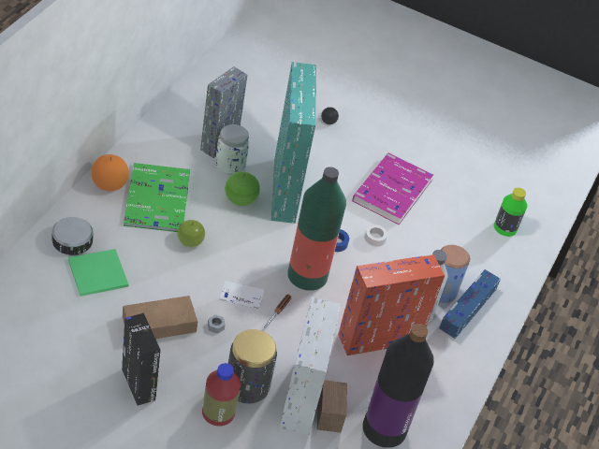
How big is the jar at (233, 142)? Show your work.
Physical size ≈ 11.0 cm
Edges: (229, 172), (236, 125)
Size in pixels = √((236 − 229)² + (172 − 125)²) = 48 px
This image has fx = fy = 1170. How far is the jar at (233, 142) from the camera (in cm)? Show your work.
Depth = focal length × physical size ÷ size in pixels = 1170 × 11.0 ÷ 48 = 268.1 cm
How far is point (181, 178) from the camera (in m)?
2.643
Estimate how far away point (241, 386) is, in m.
2.222
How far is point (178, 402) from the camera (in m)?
2.243
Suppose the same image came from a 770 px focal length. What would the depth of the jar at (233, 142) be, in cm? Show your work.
Depth = focal length × physical size ÷ size in pixels = 770 × 11.0 ÷ 48 = 176.5 cm
